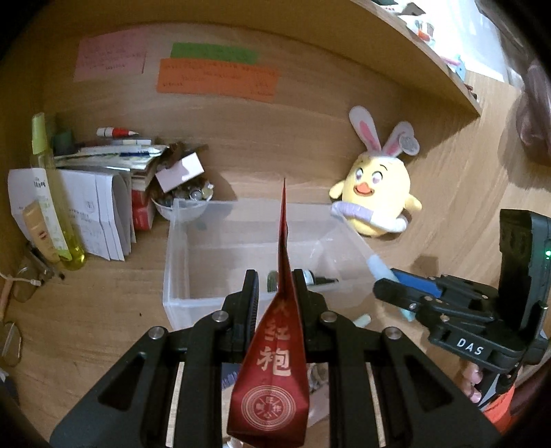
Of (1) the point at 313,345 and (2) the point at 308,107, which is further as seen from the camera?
(2) the point at 308,107

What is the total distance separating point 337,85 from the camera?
348 mm

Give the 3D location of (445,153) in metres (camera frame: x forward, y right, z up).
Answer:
(0.317, 0.352, 0.145)

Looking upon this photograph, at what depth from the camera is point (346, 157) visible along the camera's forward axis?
0.461 metres

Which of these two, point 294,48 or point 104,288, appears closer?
point 104,288

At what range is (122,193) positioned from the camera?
0.722 ft

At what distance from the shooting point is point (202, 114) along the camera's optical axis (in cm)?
31.6

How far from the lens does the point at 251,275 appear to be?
4.42 inches

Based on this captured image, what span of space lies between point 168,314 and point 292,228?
24.6 centimetres

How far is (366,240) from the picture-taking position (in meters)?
0.434

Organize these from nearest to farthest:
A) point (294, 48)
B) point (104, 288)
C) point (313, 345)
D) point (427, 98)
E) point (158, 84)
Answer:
point (313, 345)
point (104, 288)
point (158, 84)
point (294, 48)
point (427, 98)

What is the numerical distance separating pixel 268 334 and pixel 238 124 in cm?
36.0

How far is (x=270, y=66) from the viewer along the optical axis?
29.6 centimetres

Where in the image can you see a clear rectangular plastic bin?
(179, 275)

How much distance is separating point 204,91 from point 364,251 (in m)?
0.361

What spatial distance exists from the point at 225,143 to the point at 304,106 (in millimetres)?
168

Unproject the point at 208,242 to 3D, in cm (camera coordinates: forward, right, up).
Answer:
(31.9, -10.5, -3.0)

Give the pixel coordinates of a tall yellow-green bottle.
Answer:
[55, 203]

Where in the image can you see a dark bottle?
[320, 280]

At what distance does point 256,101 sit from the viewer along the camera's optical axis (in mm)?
331
